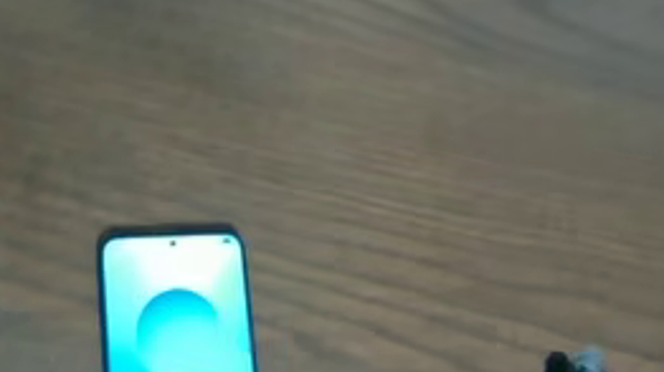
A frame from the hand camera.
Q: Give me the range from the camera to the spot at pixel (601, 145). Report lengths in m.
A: 0.564 metres
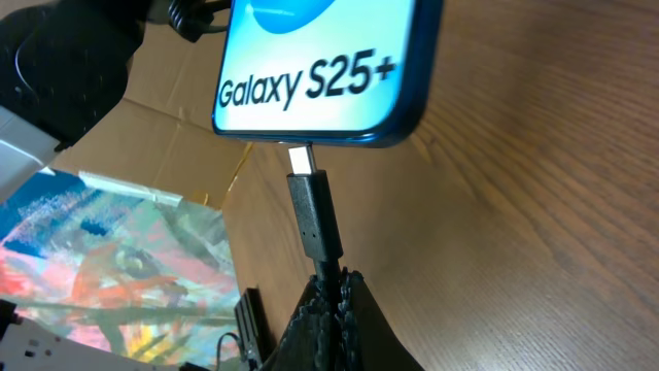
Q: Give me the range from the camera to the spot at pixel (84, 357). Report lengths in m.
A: 0.326 metres
